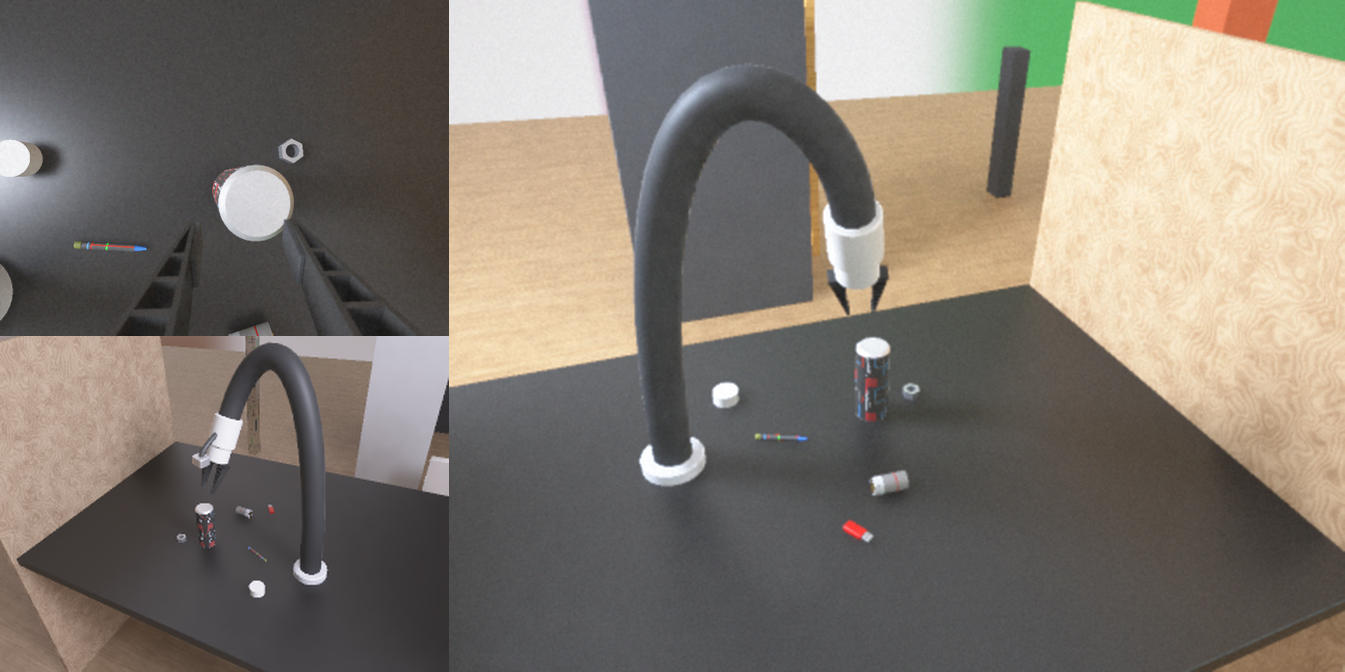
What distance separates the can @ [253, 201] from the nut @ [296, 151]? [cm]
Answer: Approx. 15.8 cm.
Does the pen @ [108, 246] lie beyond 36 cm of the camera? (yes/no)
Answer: No.
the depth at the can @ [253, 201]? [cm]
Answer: Approx. 16.3 cm.
